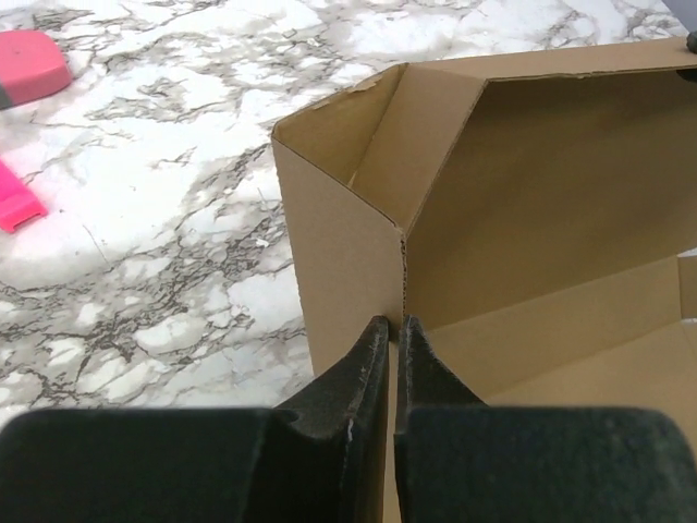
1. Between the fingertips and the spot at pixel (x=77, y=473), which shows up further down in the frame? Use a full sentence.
In the frame, the spot at pixel (x=77, y=473) appears further down.
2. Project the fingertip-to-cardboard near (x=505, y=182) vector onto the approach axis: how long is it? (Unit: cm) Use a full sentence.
Along where the gripper points, the separation between its tips and the cardboard is 10.4 cm.
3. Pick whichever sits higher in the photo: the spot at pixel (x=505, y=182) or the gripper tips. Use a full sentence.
In the photo, the spot at pixel (x=505, y=182) appears higher than the gripper tips.
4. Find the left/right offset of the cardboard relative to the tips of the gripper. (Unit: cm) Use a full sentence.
For the fingers to line up with the cardboard, the hand should shift 5.2 cm right.
